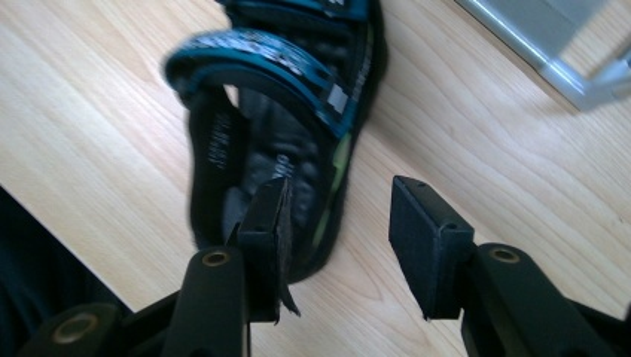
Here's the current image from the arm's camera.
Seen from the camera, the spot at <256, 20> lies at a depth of 14 centimetres.
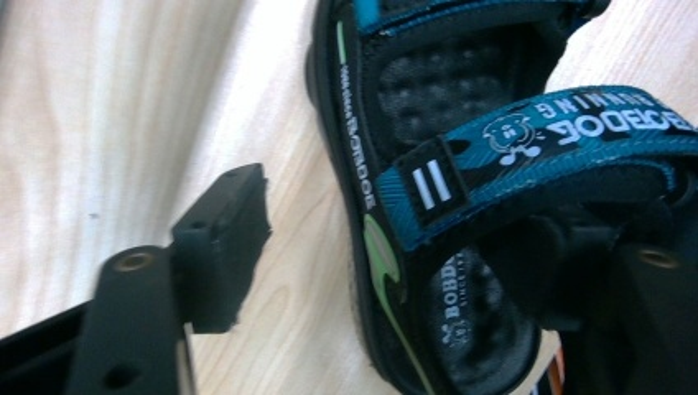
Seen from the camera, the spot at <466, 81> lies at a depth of 12 centimetres.
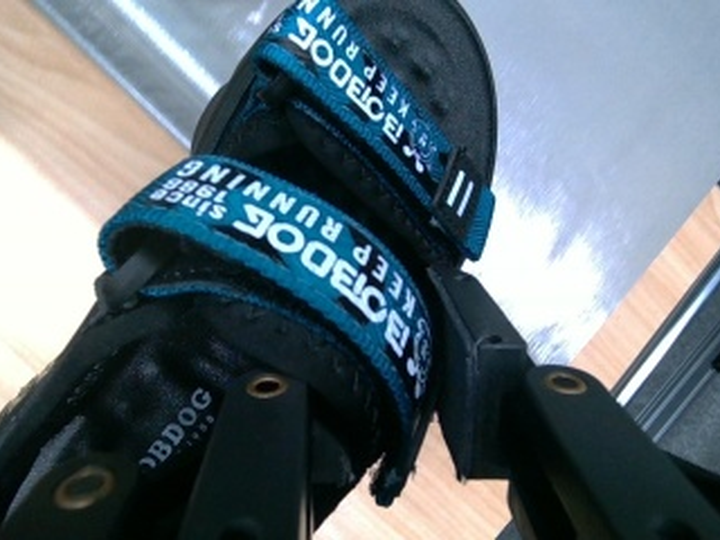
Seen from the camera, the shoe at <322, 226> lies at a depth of 7 centimetres.
